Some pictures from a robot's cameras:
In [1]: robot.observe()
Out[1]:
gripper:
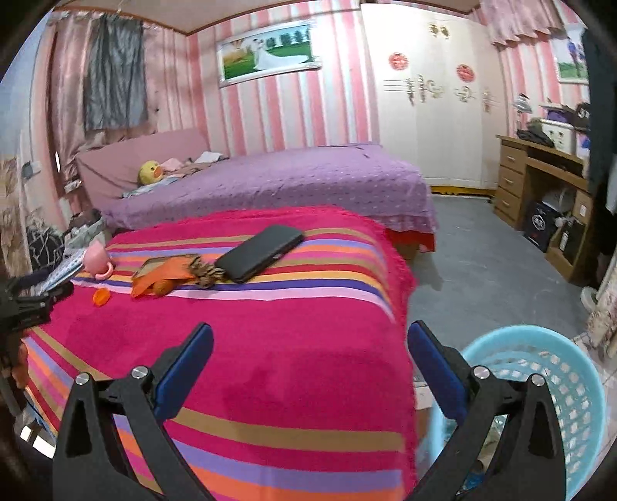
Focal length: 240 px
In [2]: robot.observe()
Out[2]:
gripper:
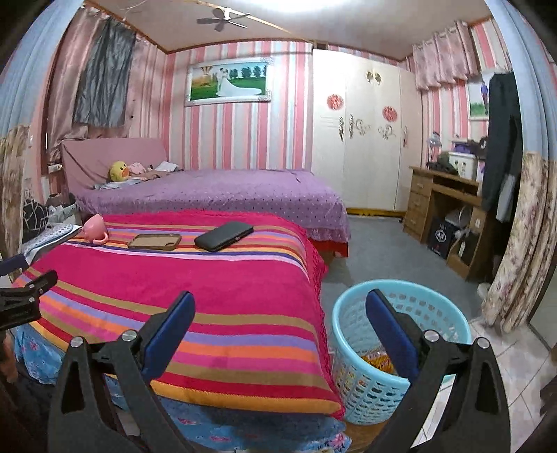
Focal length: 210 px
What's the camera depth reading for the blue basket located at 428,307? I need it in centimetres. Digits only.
33.1
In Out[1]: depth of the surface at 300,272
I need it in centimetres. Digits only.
33.6
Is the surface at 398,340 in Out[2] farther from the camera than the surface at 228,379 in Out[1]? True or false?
False.
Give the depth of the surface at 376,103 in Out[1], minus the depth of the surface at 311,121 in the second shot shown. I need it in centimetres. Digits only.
-94.9
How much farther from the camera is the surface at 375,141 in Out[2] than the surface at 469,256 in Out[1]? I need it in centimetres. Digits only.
116.9
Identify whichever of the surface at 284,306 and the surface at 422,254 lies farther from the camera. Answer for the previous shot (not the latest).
surface at 422,254
